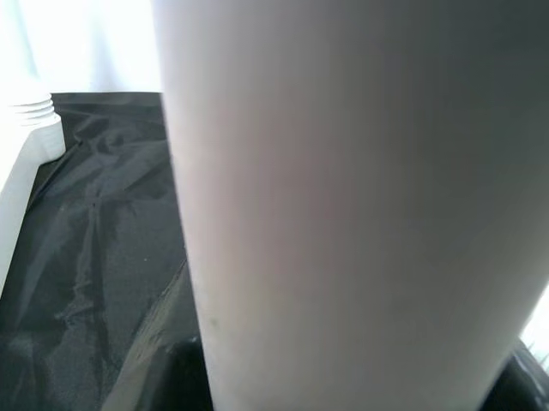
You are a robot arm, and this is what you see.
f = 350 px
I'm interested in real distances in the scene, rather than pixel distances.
Question: Straight-line distance, the spot at (3, 195) to the spot at (113, 142)?
Answer: The distance is about 130mm.

Question: Straight-line distance, the spot at (82, 49) to the spot at (198, 107)?
Answer: The distance is about 462mm.

Question: Straight-line distance, the spot at (274, 208) to the spot at (446, 143)?
Answer: The distance is about 23mm.

Question: Which sits closer to the camera, the spot at (113, 142) or the spot at (437, 274), in this frame?
Answer: The spot at (437, 274) is closest.

Question: So how far away from us is the spot at (3, 195) in this picture?
Answer: Looks like 235mm.

Question: Depth of the spot at (82, 49) from the viewer?
Answer: Looks like 415mm.

Question: From where this photo was taken, how far away is the spot at (198, 107)?
Answer: Maybe 46mm.

